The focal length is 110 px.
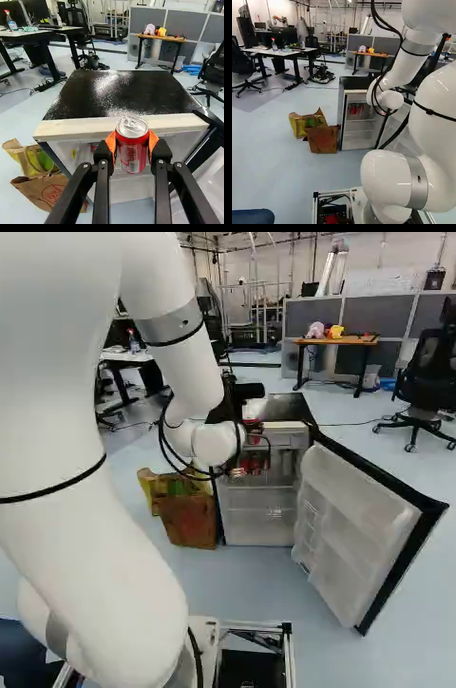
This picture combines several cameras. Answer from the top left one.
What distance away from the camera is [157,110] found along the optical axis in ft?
1.032

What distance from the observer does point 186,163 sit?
382 mm

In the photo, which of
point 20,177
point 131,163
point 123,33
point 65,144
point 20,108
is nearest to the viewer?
point 131,163

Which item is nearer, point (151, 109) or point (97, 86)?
point (151, 109)

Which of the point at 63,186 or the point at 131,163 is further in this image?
the point at 63,186

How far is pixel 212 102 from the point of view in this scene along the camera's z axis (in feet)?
5.397

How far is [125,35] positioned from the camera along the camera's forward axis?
5.186 meters

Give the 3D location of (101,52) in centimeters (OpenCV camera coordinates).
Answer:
(-33.7, -200.0, 393.4)

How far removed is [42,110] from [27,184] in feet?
3.939

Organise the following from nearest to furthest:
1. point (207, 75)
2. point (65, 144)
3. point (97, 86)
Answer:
1. point (65, 144)
2. point (97, 86)
3. point (207, 75)

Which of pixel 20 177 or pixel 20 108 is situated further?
pixel 20 108

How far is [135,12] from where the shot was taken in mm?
2502

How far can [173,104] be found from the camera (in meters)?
0.330

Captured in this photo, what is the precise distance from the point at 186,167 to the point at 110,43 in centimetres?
569.5

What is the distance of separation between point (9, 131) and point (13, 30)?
1.386m

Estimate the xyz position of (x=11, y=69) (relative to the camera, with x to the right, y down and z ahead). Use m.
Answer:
(-2.001, -0.857, 2.618)

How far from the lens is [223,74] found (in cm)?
129.2

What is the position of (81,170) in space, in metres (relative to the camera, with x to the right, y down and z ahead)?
(-0.031, 0.062, 0.122)

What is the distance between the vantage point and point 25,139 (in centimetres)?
130.5

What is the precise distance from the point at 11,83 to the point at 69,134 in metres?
2.748

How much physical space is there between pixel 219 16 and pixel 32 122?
12.251 feet

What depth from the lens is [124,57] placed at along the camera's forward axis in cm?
351.6

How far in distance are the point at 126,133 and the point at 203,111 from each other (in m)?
0.267
